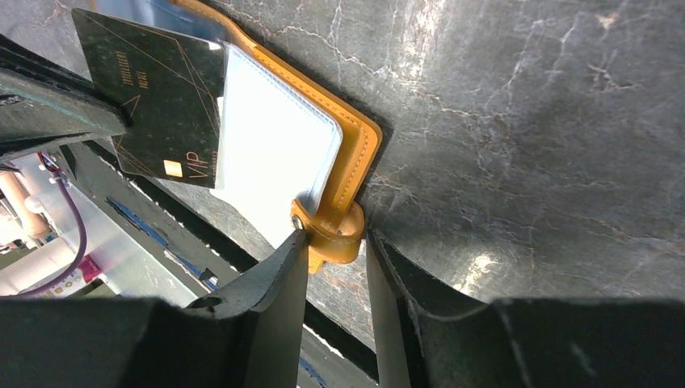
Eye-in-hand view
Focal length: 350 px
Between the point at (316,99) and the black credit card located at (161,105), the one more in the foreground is the point at (316,99).
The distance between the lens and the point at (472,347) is 4.0 cm.
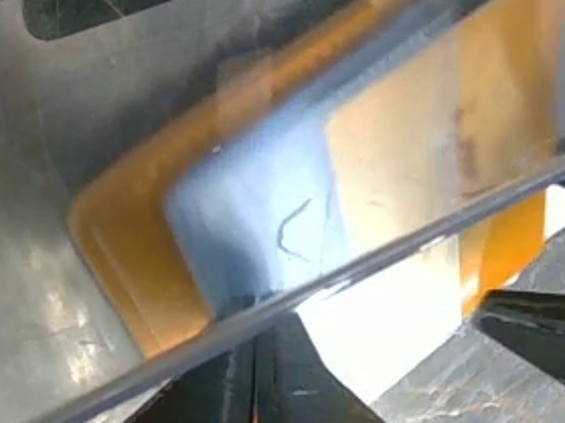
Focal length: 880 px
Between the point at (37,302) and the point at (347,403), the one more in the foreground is the point at (347,403).
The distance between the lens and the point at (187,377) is 10.3 cm.
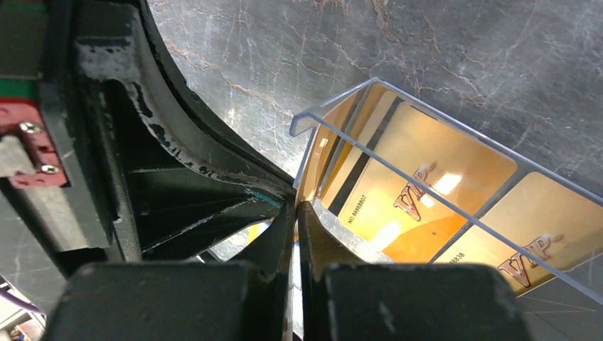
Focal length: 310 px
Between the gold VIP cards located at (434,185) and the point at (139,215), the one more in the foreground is the point at (139,215).
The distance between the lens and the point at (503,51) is 11.8 cm.
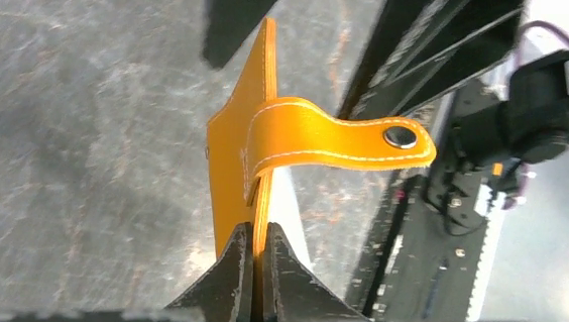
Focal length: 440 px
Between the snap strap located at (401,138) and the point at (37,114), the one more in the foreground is the snap strap located at (401,138).
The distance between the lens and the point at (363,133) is 12.4 cm.
